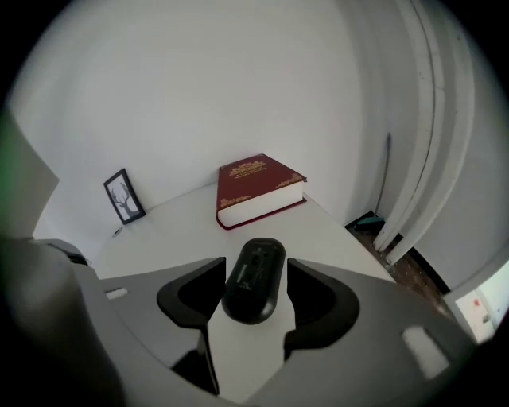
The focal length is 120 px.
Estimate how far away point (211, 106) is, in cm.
31.7
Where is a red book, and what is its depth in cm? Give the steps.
Location: (257, 187)
Edges: (217, 201), (297, 172)
Span in pixels = √((297 − 217)² + (201 − 172)²) = 85 px
Physical span ≈ 17.1 cm
Distance = focal length × physical span / span in pixels = 120 × 17.1 / 85 = 24.1 cm
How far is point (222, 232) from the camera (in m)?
0.227
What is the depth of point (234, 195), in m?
0.225
